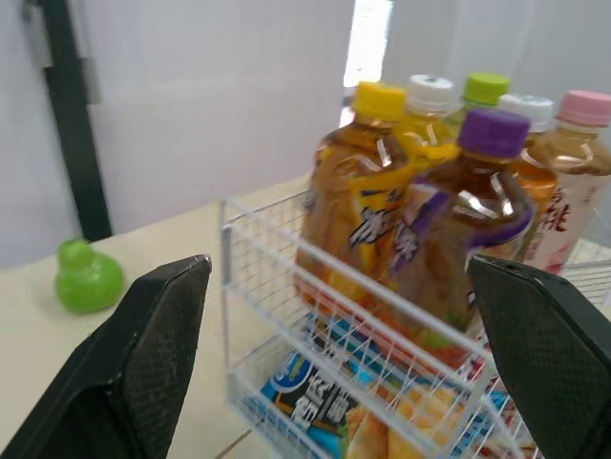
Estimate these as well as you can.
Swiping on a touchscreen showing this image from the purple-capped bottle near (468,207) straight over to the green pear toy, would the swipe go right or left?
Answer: Left
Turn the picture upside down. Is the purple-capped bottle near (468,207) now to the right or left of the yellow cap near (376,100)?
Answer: Left
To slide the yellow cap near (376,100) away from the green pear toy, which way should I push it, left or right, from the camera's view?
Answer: Right
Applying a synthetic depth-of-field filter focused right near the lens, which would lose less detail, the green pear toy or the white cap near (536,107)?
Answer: The white cap
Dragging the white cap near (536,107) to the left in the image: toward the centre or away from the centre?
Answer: Toward the centre
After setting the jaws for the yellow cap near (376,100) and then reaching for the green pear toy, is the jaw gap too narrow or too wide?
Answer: Too narrow
